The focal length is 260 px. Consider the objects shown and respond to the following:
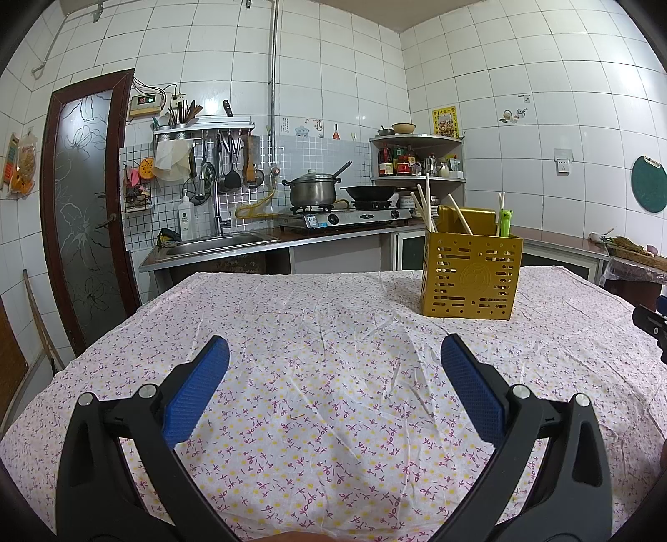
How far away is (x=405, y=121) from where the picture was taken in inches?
79.83

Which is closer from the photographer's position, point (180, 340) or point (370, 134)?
point (180, 340)

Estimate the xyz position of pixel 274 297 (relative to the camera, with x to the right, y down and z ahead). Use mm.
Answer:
(-107, 58, 462)

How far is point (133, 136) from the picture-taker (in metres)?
0.971

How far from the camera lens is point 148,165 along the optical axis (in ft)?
3.375

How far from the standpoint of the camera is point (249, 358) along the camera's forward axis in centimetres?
28.1

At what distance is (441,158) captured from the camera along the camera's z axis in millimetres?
1734

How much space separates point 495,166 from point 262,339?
6.369ft

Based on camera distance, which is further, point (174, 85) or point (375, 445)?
point (174, 85)

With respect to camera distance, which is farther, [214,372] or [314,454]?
[314,454]

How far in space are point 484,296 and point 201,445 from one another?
1.324 ft

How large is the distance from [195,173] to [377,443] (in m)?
1.463

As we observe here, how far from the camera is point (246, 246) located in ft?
3.145

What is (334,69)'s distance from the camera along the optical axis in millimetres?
1557

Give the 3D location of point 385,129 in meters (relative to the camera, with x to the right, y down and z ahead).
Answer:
(0.439, -1.155, 1.921)

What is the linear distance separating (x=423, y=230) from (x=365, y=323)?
1280 mm

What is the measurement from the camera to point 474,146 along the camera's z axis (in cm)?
161.7

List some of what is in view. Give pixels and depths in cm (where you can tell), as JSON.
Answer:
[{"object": "mustard-yellow slotted utensil holder", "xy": [470, 274], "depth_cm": 34.3}, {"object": "dark door", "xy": [84, 208]}, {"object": "sink", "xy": [216, 243]}, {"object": "steel pot", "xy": [312, 191], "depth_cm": 125.7}, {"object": "flowered tablecloth", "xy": [324, 375], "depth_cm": 25.5}, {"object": "wok", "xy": [369, 191], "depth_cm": 146.3}]
